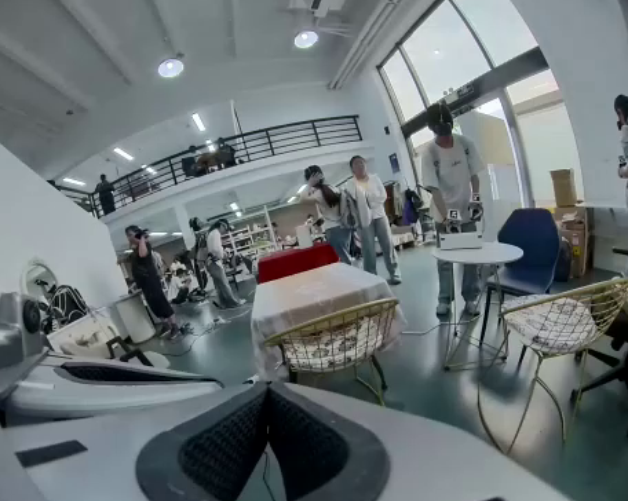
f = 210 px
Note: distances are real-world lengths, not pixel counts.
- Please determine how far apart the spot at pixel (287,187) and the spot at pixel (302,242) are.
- Straight line: 359 cm.
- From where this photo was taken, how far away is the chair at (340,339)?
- Looks like 87 cm.
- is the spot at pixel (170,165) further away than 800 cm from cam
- No
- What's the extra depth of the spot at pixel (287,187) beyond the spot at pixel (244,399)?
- 527 cm behind.
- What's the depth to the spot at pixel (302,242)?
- Maybe 216 cm.
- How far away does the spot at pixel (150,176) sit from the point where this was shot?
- Somewhere near 411 cm.
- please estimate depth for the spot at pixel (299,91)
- Close to 486 cm.
